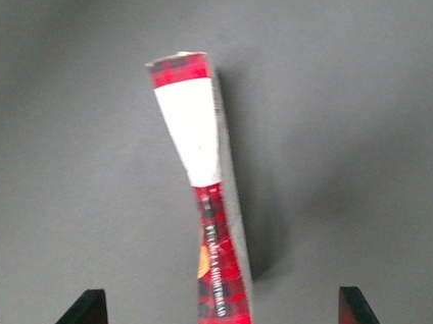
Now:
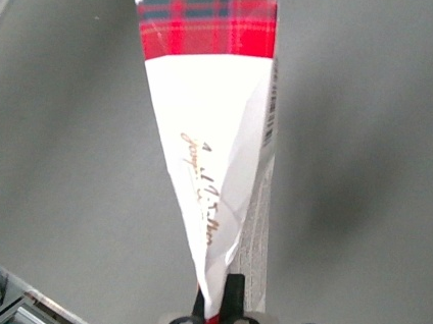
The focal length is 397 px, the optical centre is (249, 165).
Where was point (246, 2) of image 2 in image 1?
moved
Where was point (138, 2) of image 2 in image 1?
moved
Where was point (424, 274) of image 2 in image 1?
[423, 309]
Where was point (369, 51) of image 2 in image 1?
[380, 46]
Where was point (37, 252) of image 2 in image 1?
out of view
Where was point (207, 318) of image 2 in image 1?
on the gripper
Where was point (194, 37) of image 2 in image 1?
moved
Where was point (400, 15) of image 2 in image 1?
[419, 8]
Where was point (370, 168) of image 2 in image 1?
[371, 182]
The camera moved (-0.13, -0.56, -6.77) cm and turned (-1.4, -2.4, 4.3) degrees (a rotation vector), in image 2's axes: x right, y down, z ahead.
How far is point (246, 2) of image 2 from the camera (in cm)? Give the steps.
In image 1: it moved, so can't triangulate
Estimated depth: about 11.6 cm
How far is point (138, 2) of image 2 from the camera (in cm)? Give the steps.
In image 1: it moved, so can't triangulate
Estimated depth: about 12.2 cm
